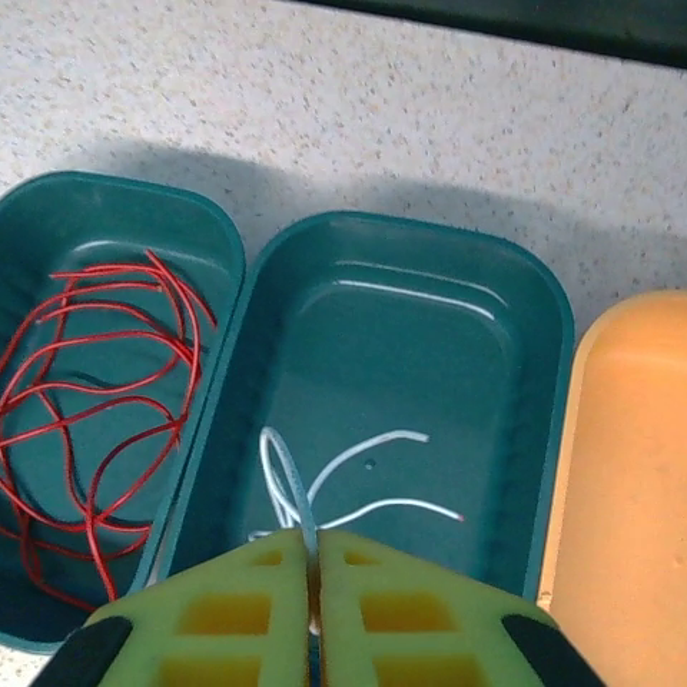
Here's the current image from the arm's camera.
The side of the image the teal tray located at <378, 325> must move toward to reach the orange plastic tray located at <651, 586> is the right.
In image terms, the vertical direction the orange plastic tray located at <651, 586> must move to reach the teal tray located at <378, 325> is up.
